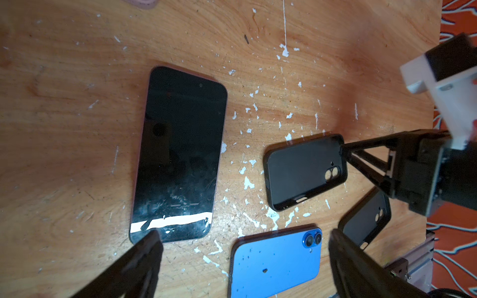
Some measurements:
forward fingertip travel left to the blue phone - 6.7 centimeters
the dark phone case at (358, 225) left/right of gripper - right
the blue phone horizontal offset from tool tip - right by 4.4 centimeters
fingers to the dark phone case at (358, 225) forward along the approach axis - 14.2 centimeters
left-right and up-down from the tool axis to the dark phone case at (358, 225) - right by 21.0 centimeters; down by 16.9 centimeters
